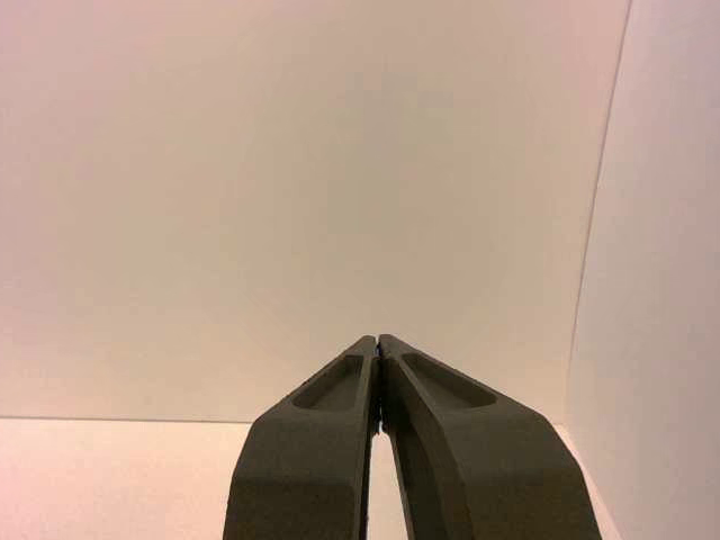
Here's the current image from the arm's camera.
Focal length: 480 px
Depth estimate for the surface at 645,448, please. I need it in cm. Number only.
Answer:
49.7
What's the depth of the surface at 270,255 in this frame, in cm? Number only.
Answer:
57.0
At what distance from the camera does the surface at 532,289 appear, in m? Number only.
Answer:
0.593
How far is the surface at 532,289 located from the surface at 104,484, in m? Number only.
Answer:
0.580
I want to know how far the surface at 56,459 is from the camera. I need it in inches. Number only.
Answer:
24.1
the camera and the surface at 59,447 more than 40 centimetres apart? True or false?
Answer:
True
